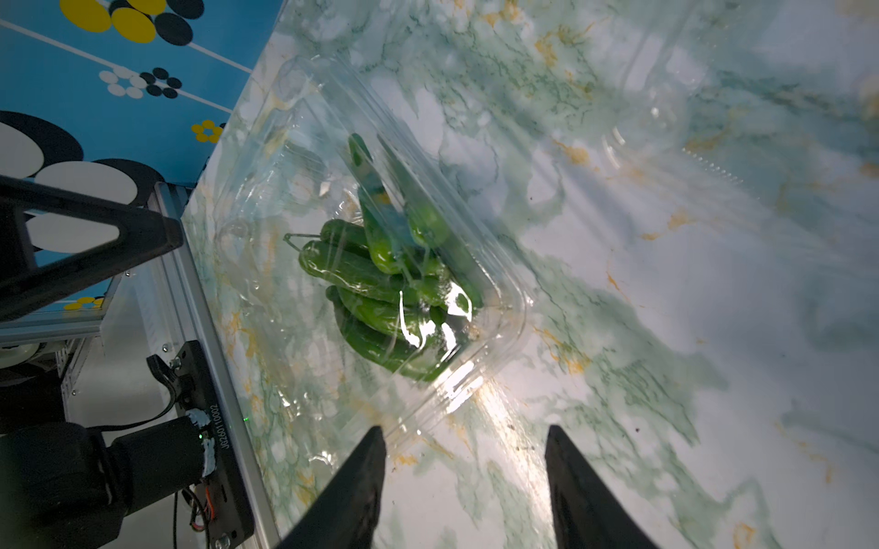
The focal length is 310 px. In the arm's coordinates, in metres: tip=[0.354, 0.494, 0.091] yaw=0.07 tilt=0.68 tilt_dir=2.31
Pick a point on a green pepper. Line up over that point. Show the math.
Green pepper: at (340, 233)
Where the gripper would land: (518, 380)
Offset right in the image ≈ -0.110 m
Offset up in the image ≈ 0.077 m
Image right, in the arm's axes = (cos(yaw), sin(yaw)) = (cos(0.07), sin(0.07)) = (0.998, 0.070)
Image up, in the arm's axes = (-sin(yaw), cos(yaw)) = (-0.070, 0.998)
Move = offset right × image right + offset up × image up = -0.110 × (0.998, 0.070) + 0.077 × (-0.070, 0.998) = (-0.115, 0.069) m
Goal = tip + move = (0.354, 0.494) + (-0.115, 0.069) = (0.239, 0.563) m
Distance to move = √((-0.115)² + 0.069²) = 0.134 m
Lined up before moving (within 0.02 m)? 0.134 ≥ 0.02, so no
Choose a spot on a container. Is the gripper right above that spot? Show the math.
Container: at (386, 302)
Where the gripper would land: (518, 380)
Offset right in the image ≈ -0.074 m
Offset up in the image ≈ 0.036 m
Image right, in the arm's axes = (cos(yaw), sin(yaw)) = (cos(0.07), sin(0.07)) = (0.998, 0.070)
Image up, in the arm's axes = (-sin(yaw), cos(yaw)) = (-0.070, 0.998)
Move = offset right × image right + offset up × image up = -0.074 × (0.998, 0.070) + 0.036 × (-0.070, 0.998) = (-0.076, 0.031) m
Goal = tip + move = (0.354, 0.494) + (-0.076, 0.031) = (0.278, 0.525) m
Distance to move = √((-0.076)² + 0.031²) = 0.082 m
Lined up (within 0.02 m)? 0.082 ≥ 0.02, so no
